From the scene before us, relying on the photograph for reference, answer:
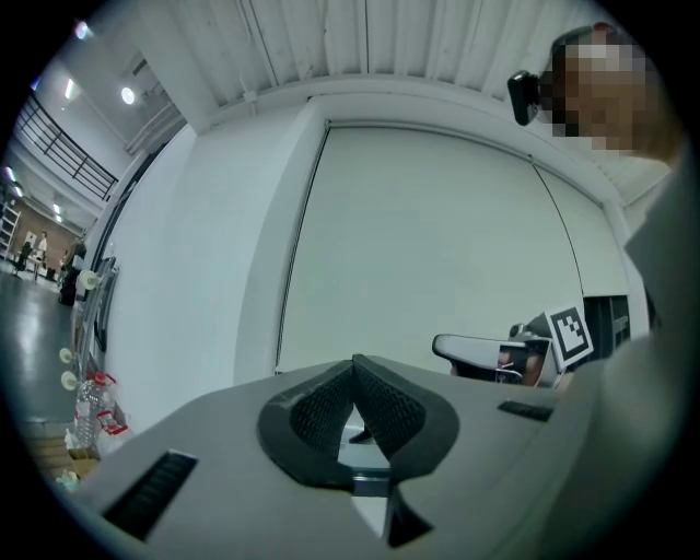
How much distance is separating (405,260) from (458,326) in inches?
12.35

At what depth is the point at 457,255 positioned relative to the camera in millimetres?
588

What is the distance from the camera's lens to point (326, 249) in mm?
643

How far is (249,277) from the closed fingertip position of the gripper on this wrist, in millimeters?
433

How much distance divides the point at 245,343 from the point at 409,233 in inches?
26.84

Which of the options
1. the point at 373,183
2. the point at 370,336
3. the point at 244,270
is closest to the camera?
the point at 244,270

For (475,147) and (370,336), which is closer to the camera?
(370,336)

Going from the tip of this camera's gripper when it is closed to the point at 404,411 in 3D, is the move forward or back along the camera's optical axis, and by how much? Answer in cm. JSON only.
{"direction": "back", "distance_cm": 5.3}

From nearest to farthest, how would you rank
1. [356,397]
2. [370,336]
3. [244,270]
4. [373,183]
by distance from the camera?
[356,397] → [244,270] → [370,336] → [373,183]

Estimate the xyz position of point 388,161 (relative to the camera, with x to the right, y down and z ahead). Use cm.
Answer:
(20.9, -62.4, 75.0)

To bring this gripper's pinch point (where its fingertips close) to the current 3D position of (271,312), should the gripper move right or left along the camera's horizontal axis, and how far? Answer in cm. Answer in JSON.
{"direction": "left", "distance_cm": 26.6}

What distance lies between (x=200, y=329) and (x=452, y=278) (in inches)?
34.77

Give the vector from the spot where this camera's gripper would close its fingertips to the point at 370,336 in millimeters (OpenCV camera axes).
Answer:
(64, 143, 432)

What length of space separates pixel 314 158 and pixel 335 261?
0.63 metres

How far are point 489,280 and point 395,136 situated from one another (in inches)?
38.41

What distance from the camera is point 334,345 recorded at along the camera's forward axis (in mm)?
546

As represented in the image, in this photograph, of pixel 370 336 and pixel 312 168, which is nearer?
pixel 370 336

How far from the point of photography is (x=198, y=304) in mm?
417

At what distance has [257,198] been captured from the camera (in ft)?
1.64

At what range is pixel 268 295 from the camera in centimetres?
49.6

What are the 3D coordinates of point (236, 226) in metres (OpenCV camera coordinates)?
(-0.377, -0.175, 0.477)

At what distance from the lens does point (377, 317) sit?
1.827 feet

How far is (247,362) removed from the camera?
1.267 ft

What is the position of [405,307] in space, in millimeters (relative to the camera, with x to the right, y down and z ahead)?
(197, 102, 556)

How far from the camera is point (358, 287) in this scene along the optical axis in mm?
592

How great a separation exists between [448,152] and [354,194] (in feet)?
2.23

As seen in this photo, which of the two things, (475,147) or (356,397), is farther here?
(475,147)
